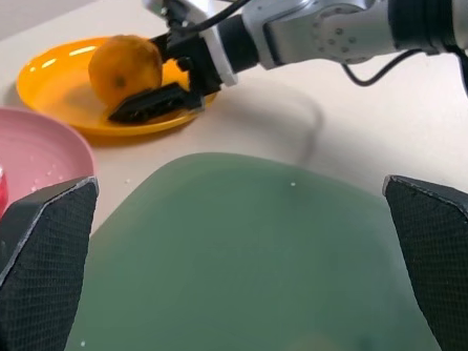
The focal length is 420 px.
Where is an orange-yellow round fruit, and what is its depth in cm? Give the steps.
Pixel: (125, 66)
Edges: (90, 83), (157, 51)
Size in the image = √((157 - 90)² + (83 - 51)²) = 74 px
Actual size ≈ 6.8 cm
Depth = focal length · actual size / size in the image = 420 · 6.8 / 74 = 38.6 cm
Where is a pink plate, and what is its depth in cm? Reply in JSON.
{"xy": [39, 150], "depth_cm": 33.2}
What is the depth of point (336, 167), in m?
0.341
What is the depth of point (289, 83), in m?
0.462
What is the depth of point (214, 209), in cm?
29.1
